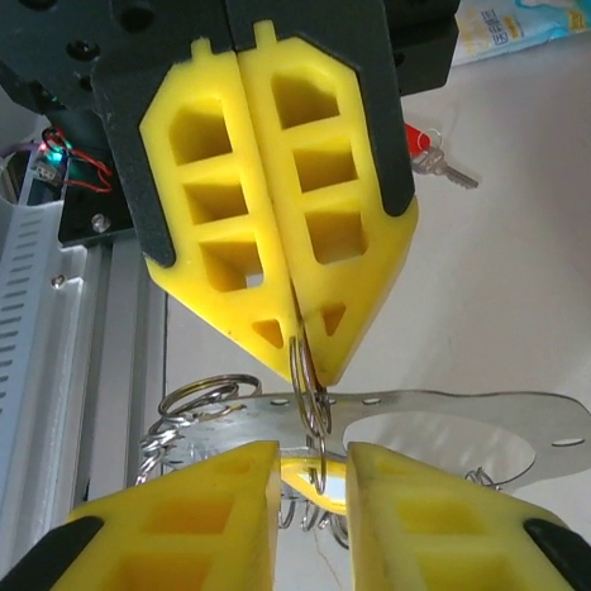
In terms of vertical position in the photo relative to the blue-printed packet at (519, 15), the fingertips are further down.
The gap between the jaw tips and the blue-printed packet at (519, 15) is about 42cm.
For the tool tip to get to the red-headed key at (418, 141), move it 8cm to the right, 1cm up and 30cm forward.
